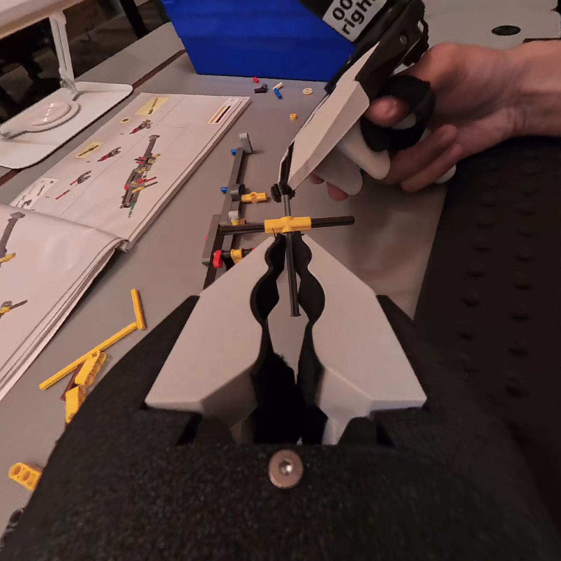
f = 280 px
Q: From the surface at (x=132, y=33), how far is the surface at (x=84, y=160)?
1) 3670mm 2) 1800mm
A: 1) 3670mm
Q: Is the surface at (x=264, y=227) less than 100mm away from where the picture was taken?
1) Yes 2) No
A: 2) No
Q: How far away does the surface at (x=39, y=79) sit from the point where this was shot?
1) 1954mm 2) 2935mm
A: 1) 1954mm
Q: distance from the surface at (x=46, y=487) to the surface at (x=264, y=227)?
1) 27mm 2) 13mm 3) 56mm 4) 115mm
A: 4) 115mm
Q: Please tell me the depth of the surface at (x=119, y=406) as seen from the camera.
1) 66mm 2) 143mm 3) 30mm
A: 1) 66mm
